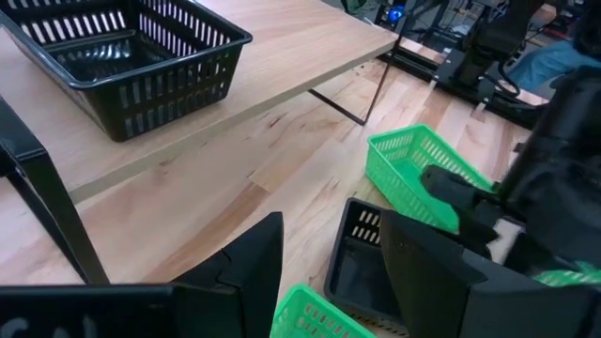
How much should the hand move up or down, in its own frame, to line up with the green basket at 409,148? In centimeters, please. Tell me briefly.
It's 6.7 cm down.

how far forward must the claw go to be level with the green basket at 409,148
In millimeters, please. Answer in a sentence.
Depth-wise, along the approach, the green basket at 409,148 lies in front of the fingers by 345 mm.

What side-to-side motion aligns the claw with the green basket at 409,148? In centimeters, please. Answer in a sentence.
The left-right offset of the green basket at 409,148 with respect to the end effector is 14.8 cm right.

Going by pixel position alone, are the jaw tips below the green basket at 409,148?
Yes.

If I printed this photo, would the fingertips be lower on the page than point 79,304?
No.

